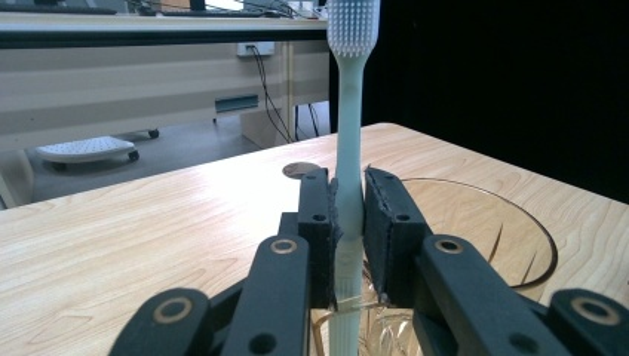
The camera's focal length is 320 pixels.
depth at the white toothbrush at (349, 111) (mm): 93
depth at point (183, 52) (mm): 1256
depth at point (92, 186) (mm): 1507
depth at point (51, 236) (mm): 275
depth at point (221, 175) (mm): 386
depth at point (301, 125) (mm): 1835
